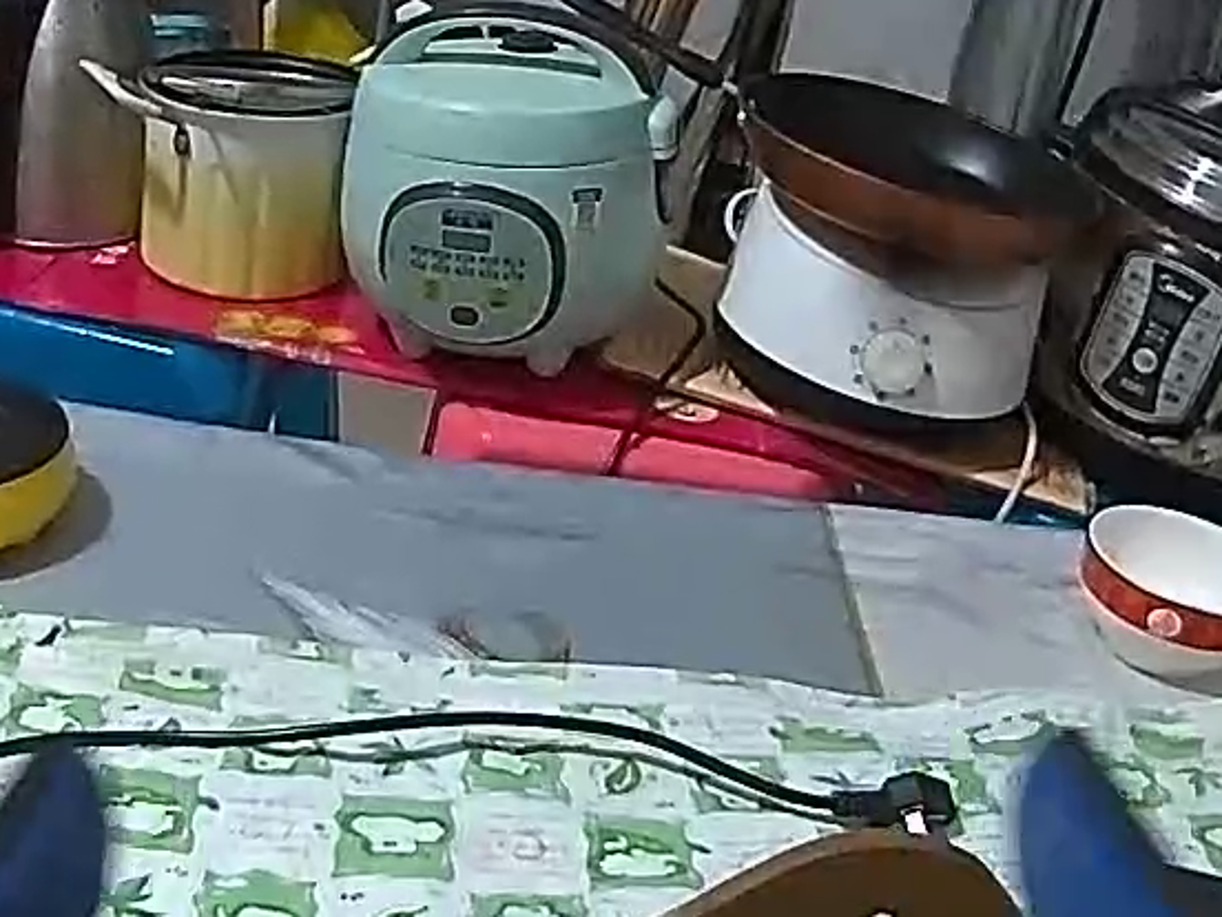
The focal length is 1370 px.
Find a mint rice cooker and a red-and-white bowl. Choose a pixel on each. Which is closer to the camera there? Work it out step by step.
Mint rice cooker: pixel (496, 200), depth ≈ 81.4 cm
Red-and-white bowl: pixel (1187, 592), depth ≈ 66.6 cm
Comparison: 66.6 < 81.4
Answer: red-and-white bowl
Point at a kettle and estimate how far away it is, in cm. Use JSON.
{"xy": [32, 100], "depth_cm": 91.5}
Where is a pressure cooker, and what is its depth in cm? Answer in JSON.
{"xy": [1216, 277], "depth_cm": 83.3}
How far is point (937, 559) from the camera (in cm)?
77.3
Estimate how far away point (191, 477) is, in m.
0.735
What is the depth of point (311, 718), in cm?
53.8
